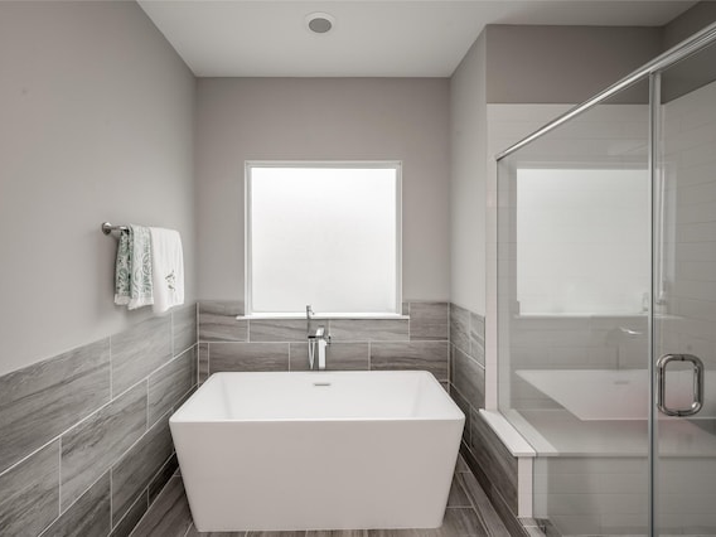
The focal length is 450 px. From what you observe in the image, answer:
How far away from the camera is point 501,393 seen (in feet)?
8.51

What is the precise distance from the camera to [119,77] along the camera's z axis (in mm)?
2070

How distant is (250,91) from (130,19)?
44.5 inches

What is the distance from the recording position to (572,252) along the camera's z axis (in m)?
1.91

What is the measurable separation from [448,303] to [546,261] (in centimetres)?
131

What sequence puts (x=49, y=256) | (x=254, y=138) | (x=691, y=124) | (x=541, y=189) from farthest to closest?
(x=254, y=138)
(x=541, y=189)
(x=49, y=256)
(x=691, y=124)

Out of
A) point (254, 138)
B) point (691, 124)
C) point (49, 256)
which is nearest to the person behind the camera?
point (691, 124)

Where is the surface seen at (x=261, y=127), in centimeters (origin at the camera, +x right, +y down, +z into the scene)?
(-71, -103, 327)

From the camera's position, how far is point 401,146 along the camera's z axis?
3335 mm

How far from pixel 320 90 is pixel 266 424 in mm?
2352

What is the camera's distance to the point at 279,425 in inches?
84.7

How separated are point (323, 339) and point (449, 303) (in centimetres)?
99

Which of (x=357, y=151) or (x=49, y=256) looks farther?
(x=357, y=151)

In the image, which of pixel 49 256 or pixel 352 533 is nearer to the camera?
pixel 49 256

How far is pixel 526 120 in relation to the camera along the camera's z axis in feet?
8.55

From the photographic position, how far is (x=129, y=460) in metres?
2.19

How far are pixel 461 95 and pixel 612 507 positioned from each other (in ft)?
8.09

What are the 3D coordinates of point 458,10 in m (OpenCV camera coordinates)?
(0.53, -1.38, 2.41)

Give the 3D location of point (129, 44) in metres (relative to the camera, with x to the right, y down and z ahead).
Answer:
(-1.13, -1.10, 2.18)

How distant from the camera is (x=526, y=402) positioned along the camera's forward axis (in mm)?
2305

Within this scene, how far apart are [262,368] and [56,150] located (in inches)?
82.5

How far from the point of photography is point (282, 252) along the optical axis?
3426mm

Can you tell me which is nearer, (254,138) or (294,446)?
(294,446)
